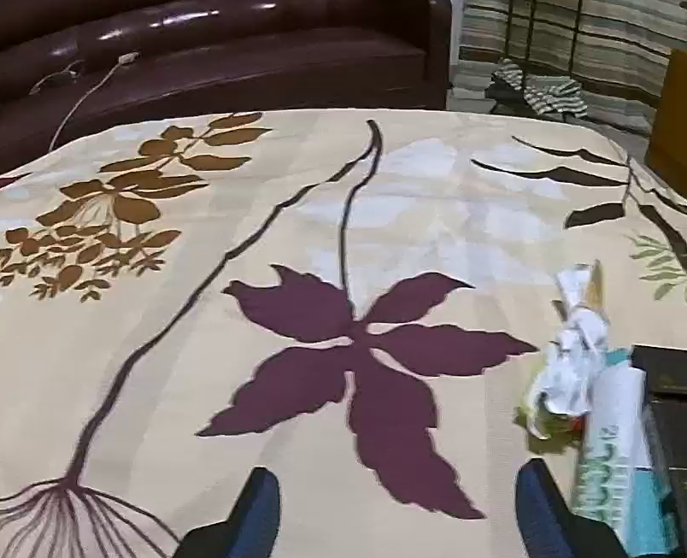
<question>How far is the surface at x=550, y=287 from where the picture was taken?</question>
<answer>23.6 cm</answer>
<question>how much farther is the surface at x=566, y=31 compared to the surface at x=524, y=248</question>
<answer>155.1 cm</answer>
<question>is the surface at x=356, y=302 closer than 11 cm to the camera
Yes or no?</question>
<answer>No</answer>
